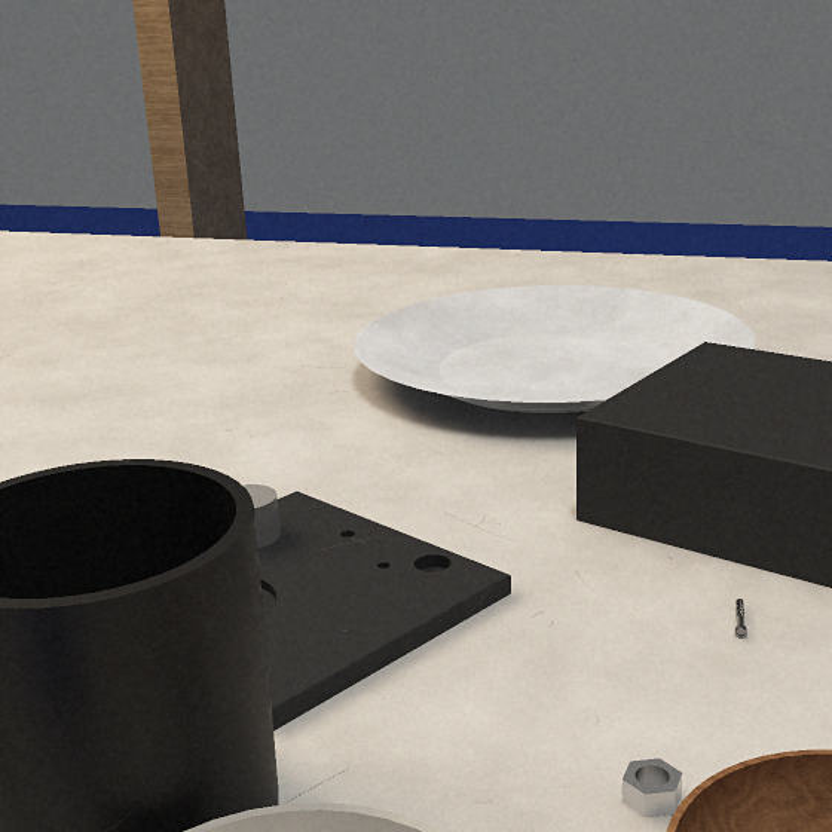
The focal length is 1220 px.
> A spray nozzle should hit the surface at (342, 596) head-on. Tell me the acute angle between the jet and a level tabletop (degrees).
90°
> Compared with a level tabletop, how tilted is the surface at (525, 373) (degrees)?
0°
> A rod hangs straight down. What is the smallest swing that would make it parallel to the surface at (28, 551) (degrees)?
0°
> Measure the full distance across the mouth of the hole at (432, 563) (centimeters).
1.5 centimetres
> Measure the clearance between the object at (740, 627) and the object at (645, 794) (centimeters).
9.2 centimetres
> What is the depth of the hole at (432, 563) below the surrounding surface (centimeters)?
0.6 centimetres
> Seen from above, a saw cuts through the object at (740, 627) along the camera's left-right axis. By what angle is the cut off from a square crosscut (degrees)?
14°
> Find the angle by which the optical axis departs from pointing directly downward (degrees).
70°
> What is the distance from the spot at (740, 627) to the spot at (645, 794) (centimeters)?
11.1 centimetres
